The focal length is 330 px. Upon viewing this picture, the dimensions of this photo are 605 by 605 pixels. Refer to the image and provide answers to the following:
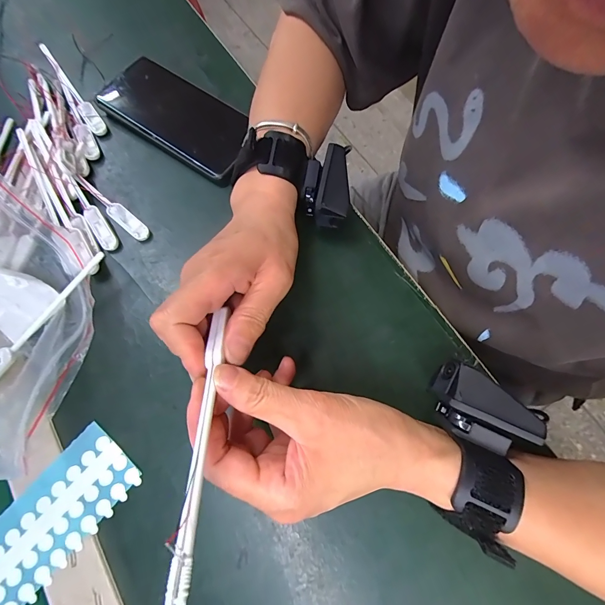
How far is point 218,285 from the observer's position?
190 millimetres

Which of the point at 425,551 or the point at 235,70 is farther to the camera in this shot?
the point at 235,70

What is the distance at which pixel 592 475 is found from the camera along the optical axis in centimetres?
19.9

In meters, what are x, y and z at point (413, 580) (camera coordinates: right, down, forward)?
(0.074, 0.185, 0.222)

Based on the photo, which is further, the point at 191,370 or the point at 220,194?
the point at 220,194

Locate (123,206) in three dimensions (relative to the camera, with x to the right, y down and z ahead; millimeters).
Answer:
(-164, -88, 305)

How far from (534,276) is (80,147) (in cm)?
39.9

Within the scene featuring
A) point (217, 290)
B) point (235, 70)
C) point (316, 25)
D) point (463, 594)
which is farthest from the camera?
point (235, 70)

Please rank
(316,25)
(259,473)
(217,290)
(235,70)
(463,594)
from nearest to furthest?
1. (259,473)
2. (217,290)
3. (463,594)
4. (316,25)
5. (235,70)

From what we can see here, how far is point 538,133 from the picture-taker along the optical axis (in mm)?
203

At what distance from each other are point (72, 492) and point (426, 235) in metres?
0.350

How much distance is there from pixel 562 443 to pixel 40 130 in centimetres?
122.5

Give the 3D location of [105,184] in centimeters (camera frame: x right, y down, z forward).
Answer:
(-18.7, -11.2, 31.7)

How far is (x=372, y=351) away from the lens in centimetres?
26.7

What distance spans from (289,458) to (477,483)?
0.099 m

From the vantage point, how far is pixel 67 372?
224 millimetres

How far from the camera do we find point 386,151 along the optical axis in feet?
3.940

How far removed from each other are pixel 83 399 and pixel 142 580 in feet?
0.433

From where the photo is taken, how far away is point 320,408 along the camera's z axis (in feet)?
0.568

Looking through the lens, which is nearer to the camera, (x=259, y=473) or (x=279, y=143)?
(x=259, y=473)

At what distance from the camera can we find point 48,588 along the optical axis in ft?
0.726

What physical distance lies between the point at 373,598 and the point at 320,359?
15.9cm

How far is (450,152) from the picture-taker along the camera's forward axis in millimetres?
253
